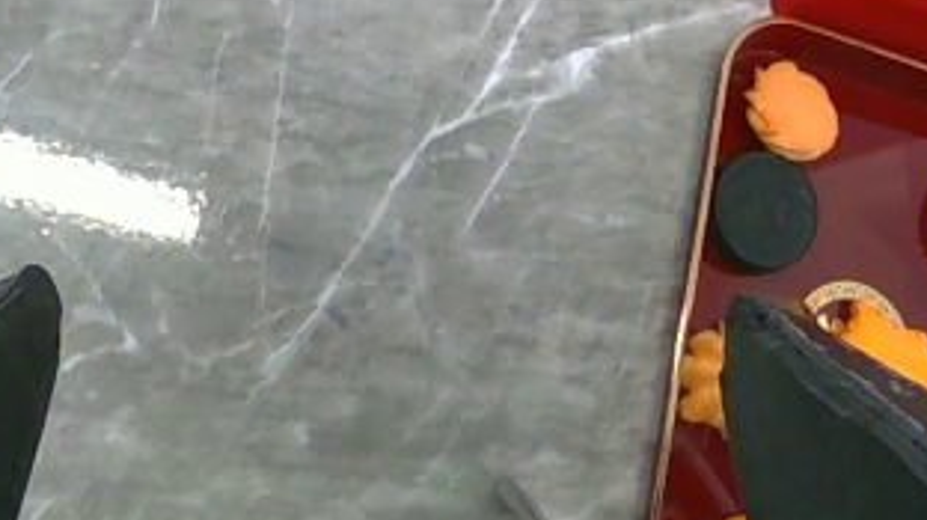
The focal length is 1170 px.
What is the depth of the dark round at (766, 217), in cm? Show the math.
Actual size ≈ 4.4 cm
Opposite edges: (766, 153), (766, 268)
Apparent size = 268 − 153 = 115 px
Depth = focal length × actual size ÷ apparent size = 1170 × 4.4 ÷ 115 = 44.8 cm
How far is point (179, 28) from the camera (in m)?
0.406
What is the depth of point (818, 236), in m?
0.458
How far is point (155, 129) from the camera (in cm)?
39.7
